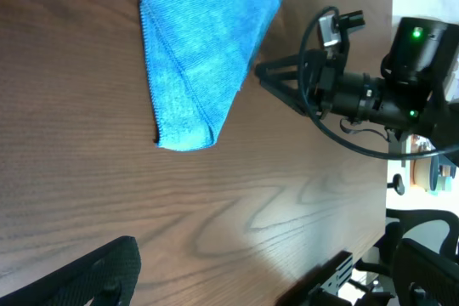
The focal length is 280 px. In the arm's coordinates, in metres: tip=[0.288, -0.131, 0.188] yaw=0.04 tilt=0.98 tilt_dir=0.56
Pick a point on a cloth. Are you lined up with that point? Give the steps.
Cloth: pixel (197, 72)
Spot straight below the gripper: (62, 189)
Offset right in the picture ≈ 0.125 m
Offset up in the picture ≈ 0.116 m
Picture right, in the arm's axes = (cos(yaw), sin(yaw)) = (cos(0.04), sin(0.04)) = (0.999, 0.040)
Picture up, in the arm's axes = (-sin(yaw), cos(yaw)) = (-0.040, 0.999)
Move = offset right × picture right + offset up × picture up = 0.125 × (0.999, 0.040) + 0.116 × (-0.040, 0.999) = (0.120, 0.121) m
Goal = tip + move = (0.288, -0.131) + (0.120, 0.121) = (0.408, -0.010) m
Length of the move = √(0.120² + 0.121²) = 0.170 m
Lined up (within 0.02 m)? 0.170 ≥ 0.02, so no
